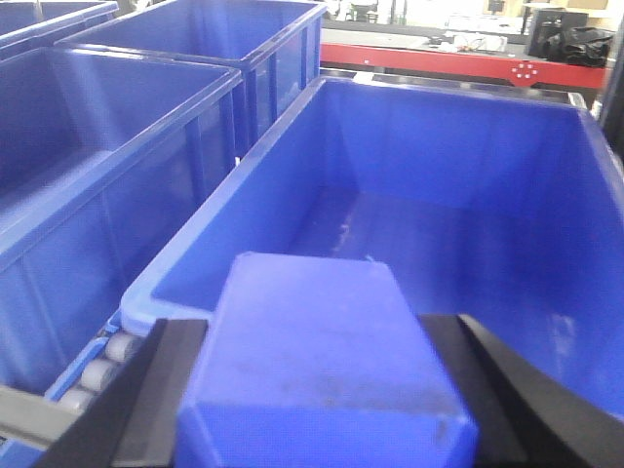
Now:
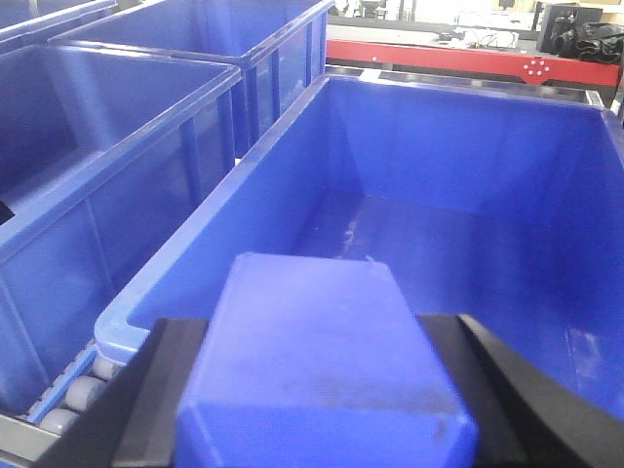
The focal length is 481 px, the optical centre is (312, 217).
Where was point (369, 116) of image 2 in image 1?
[363, 116]
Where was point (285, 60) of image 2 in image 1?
[281, 63]
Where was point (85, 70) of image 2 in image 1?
[90, 73]
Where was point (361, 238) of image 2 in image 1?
[356, 232]
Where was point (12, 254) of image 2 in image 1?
[35, 243]
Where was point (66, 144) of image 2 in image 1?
[72, 144]
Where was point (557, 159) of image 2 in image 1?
[539, 156]
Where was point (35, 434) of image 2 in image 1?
[52, 413]
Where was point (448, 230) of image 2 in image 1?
[439, 224]
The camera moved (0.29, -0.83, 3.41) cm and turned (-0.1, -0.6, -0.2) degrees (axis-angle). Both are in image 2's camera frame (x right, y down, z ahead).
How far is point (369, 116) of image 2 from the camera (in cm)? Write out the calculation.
Match in image 1: (363, 116)
Lens distortion: small
Without the rotation = (363, 116) rotated by (0.1, 0.6, 0.2) degrees = (368, 115)
Shift in x = 368 - 369 = -1 px, too small to triangulate
Depth ≈ 63.8 cm
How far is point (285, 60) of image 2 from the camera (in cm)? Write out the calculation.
Match in image 1: (281, 63)
Lens distortion: small
Without the rotation = (281, 63) rotated by (0.1, 0.6, 0.2) degrees = (287, 62)
Shift in x = 287 - 285 = 2 px, too small to triangulate
Depth ≈ 83.3 cm
